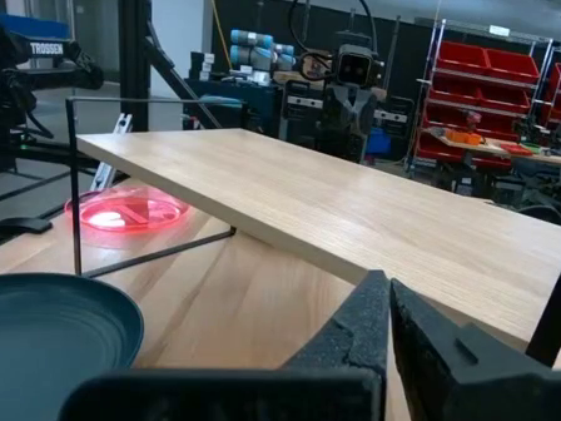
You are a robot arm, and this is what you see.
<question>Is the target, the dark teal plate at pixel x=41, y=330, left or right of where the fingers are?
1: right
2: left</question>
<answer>2</answer>
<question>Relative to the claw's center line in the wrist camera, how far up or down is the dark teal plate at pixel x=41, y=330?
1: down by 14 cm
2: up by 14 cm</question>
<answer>1</answer>
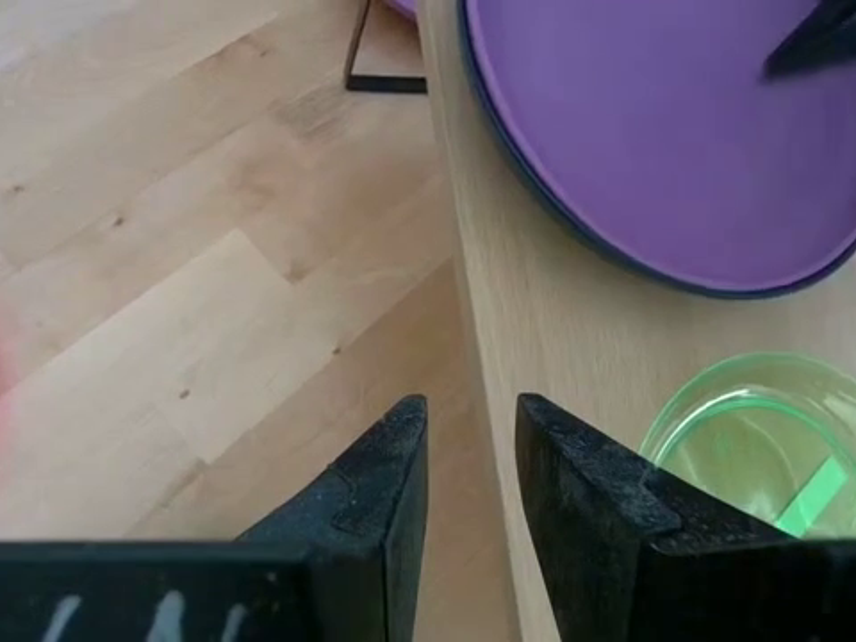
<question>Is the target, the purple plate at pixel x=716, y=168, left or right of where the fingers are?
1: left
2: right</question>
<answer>2</answer>
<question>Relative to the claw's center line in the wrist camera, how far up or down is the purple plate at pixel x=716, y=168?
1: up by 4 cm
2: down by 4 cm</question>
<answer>1</answer>
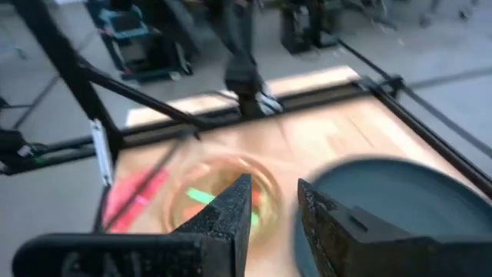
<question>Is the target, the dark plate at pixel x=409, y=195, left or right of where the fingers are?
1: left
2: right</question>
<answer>2</answer>
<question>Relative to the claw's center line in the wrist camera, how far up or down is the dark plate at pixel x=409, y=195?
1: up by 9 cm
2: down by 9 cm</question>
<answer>2</answer>
